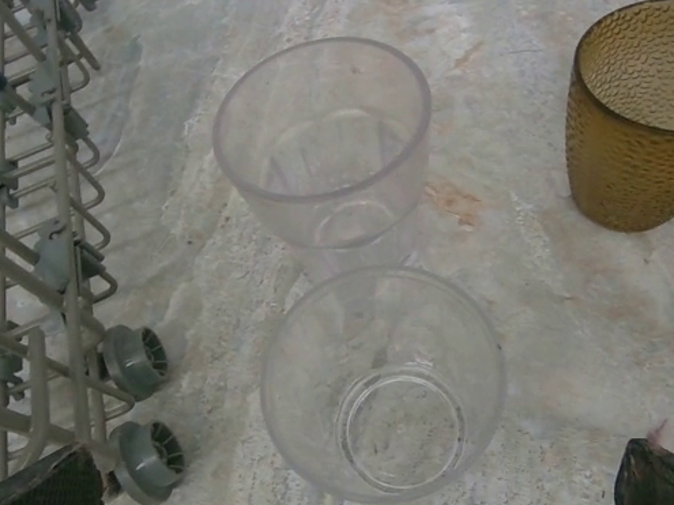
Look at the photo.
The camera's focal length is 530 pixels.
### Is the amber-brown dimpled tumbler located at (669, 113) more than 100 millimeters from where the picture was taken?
Yes.

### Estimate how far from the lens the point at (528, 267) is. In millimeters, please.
249 millimeters or so.

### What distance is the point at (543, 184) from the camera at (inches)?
Close to 10.7 inches.

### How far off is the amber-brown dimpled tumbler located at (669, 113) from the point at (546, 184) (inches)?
Close to 2.4 inches.

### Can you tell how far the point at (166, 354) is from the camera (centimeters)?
The camera is 26.4 centimeters from the point at (166, 354).

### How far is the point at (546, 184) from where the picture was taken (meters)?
The camera is 0.272 meters from the point at (546, 184).

